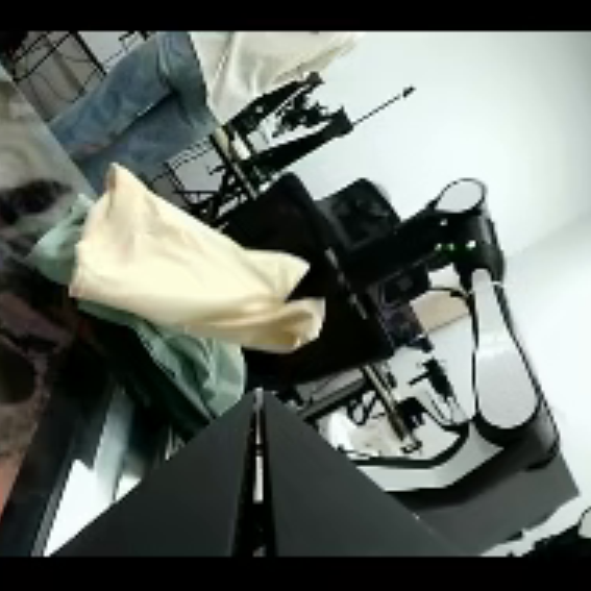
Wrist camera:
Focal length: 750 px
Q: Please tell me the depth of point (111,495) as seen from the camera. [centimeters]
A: 76.5
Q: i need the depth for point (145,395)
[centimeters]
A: 93.6
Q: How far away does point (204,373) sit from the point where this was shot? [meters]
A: 0.951
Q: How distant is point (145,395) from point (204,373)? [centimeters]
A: 7.9
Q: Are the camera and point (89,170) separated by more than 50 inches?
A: yes
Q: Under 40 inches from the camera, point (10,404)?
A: yes
